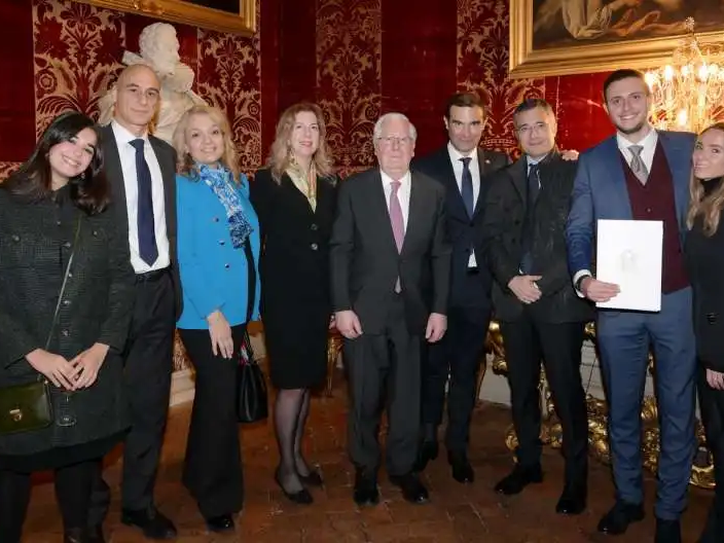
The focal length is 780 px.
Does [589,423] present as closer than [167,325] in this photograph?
No

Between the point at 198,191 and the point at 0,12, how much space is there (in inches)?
90.9

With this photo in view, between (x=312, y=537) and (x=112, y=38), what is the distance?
11.6 feet

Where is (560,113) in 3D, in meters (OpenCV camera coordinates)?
(1.38, -1.09, 5.37)

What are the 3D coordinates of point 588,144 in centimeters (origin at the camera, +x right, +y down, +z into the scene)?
(154, -86, 526)

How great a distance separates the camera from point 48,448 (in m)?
2.66

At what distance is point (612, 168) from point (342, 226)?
1.20 m

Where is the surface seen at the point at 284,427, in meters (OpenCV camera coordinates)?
(-0.37, 0.75, 3.73)

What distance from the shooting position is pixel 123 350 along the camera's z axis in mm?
2980

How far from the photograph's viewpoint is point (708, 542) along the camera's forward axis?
3.14m

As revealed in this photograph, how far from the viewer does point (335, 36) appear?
6485 millimetres

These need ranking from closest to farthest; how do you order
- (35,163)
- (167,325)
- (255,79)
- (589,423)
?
(35,163) → (167,325) → (589,423) → (255,79)

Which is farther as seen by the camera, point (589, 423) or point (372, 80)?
point (372, 80)

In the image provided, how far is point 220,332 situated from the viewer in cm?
328

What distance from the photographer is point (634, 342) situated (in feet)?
10.6

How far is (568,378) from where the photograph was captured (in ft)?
11.8

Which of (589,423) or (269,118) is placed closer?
(589,423)

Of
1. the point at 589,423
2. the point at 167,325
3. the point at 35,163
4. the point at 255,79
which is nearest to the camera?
the point at 35,163

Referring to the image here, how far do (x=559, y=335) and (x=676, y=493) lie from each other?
81 cm

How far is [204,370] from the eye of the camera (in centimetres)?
336

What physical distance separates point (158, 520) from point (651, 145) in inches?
105

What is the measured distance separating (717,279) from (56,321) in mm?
2351

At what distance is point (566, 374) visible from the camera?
358 cm
